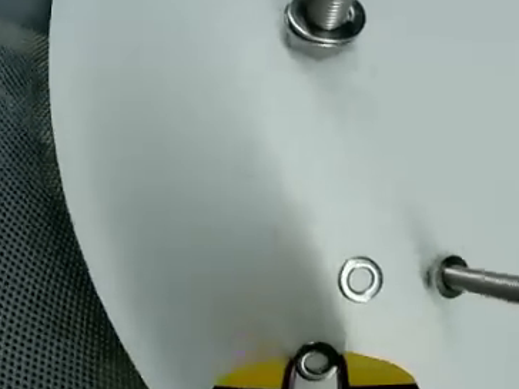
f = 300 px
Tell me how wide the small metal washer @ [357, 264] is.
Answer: around 2.0 cm
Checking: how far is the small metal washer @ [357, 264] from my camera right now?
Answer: around 12.7 cm
